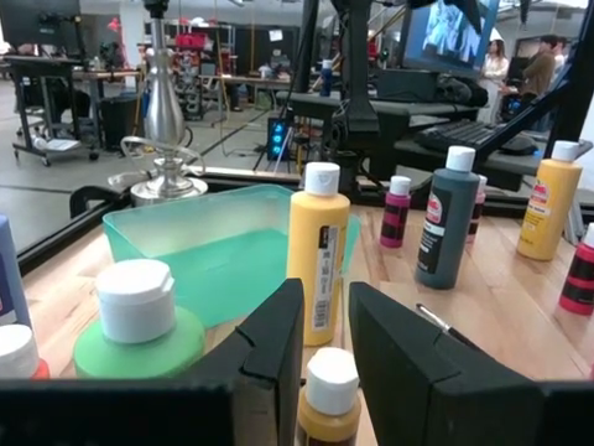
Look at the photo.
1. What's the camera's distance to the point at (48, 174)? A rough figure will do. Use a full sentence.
In camera coordinates, the point at (48, 174) has a depth of 3084 millimetres.
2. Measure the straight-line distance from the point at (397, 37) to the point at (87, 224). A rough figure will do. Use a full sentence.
Measured in 3D, the distance from the point at (397, 37) to the point at (87, 224) is 915 millimetres.
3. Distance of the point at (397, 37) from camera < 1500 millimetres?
Yes
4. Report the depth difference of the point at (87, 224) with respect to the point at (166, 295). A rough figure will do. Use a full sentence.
Taking the point at (166, 295) as the reference, the point at (87, 224) is farther away by 418 millimetres.
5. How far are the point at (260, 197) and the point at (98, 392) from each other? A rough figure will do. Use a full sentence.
Between the point at (260, 197) and the point at (98, 392), the distance is 510 millimetres.
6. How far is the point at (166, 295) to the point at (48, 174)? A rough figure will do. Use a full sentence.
The 3D distance between the point at (166, 295) and the point at (48, 174) comes to 3519 millimetres.
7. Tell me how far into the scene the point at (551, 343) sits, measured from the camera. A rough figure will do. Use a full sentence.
In this image, the depth of the point at (551, 343) is roughly 399 millimetres.
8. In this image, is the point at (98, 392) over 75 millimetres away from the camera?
No
